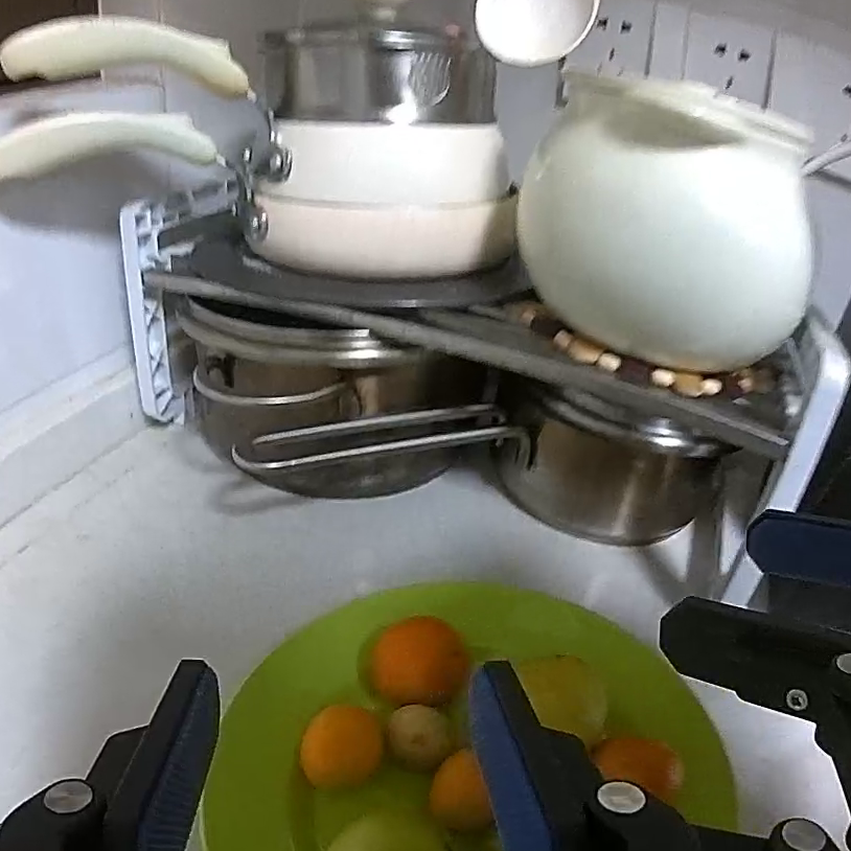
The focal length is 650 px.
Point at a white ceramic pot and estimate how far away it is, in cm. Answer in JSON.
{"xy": [666, 243], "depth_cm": 22.0}
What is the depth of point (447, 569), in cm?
35.3
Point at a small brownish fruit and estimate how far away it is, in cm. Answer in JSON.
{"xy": [417, 734], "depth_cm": 23.7}
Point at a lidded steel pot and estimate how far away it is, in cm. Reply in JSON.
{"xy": [384, 65], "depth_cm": 27.3}
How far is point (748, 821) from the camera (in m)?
0.224
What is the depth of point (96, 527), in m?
0.372
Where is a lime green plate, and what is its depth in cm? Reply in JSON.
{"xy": [641, 658], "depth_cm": 27.7}
